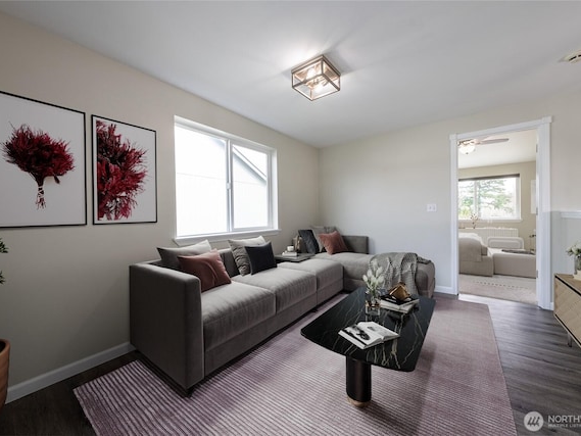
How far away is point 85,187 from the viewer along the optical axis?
1.93m

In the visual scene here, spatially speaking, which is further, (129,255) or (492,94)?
(492,94)

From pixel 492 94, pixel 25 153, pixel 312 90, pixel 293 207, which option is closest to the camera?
pixel 25 153

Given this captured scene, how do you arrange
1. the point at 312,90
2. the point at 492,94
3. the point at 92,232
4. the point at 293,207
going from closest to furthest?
the point at 92,232 < the point at 312,90 < the point at 492,94 < the point at 293,207

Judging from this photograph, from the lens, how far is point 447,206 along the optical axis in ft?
11.6

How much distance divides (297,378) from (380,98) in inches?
116

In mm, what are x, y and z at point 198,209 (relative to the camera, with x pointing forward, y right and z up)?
(2940, -1109, 99)

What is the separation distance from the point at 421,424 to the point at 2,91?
3.25 m

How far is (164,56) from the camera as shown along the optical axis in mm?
2037

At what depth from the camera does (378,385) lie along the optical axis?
5.42 ft

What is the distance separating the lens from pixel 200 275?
2.15 metres

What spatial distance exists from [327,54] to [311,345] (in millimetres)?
2504

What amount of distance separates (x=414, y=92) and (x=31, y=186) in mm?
3525

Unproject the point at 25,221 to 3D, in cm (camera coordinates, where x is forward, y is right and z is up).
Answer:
(165, -180, -2)

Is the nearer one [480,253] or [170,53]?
[170,53]

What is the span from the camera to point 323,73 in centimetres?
207

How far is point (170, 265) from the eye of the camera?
213 cm

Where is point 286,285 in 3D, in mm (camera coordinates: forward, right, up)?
(2395, -40, -662)

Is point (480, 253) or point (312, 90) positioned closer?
point (312, 90)

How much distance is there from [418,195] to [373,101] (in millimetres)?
1691

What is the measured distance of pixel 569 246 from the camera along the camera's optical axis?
2.74m

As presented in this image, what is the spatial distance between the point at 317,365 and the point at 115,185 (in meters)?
2.24

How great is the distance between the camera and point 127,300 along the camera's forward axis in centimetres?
216
